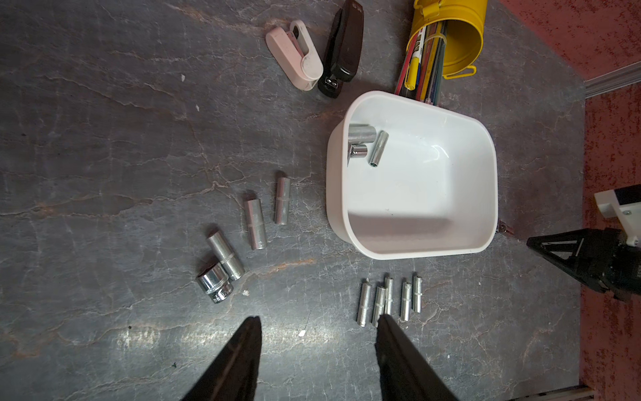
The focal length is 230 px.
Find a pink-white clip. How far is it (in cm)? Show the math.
Location: (292, 49)
Endpoints: (279, 65), (315, 48)
Size in the image = √((315 − 279)² + (65 − 48)²) = 40 px
Real size ≈ 4.3 cm
Distance = focal length × real size / size in the image = 230 × 4.3 / 40 = 24.7 cm
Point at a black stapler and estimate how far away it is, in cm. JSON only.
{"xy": [341, 50], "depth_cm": 24.7}
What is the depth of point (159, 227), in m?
0.208
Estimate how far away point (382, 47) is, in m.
0.326
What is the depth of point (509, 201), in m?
0.436
